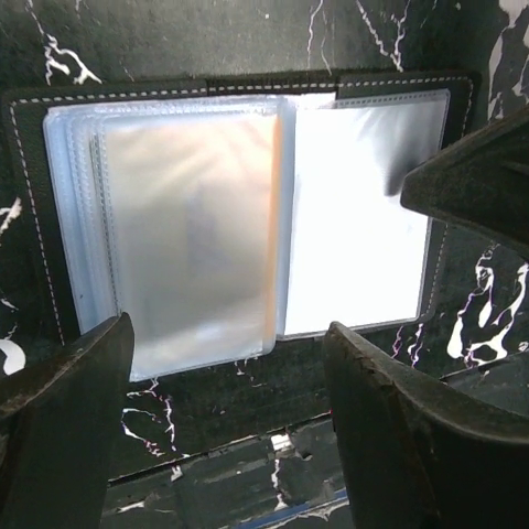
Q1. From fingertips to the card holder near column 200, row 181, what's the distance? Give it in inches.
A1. Distance is 1.8 inches.

